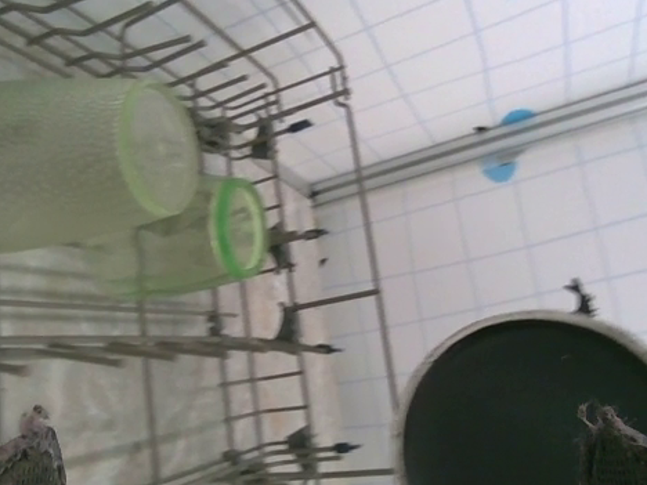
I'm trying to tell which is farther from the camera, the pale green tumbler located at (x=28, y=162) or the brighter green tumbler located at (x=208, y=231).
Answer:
The brighter green tumbler, I'd say.
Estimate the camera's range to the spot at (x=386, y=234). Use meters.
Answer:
Its depth is about 0.832 meters.
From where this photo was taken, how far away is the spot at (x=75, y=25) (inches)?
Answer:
Roughly 16.4 inches.
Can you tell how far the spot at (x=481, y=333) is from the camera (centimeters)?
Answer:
17.4 centimeters from the camera.
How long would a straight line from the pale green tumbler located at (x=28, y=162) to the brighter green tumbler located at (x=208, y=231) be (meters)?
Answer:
Around 0.110 meters, point to point.
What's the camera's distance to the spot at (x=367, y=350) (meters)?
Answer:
Estimated at 0.803 meters.
